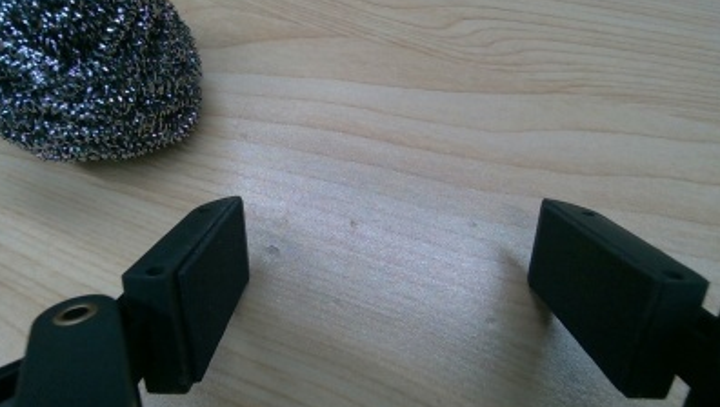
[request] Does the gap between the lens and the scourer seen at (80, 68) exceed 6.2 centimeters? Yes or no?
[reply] yes
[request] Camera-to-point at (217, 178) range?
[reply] 12.0 centimeters
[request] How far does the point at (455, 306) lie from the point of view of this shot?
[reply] 10.4 centimeters
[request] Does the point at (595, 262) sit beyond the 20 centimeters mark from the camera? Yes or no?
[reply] no
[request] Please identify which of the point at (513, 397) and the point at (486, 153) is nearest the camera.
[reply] the point at (513, 397)
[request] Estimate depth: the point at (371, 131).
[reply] 12.9 centimeters
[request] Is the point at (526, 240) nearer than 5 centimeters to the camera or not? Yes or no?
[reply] no
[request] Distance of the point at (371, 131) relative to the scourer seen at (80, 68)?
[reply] 7.9 centimeters
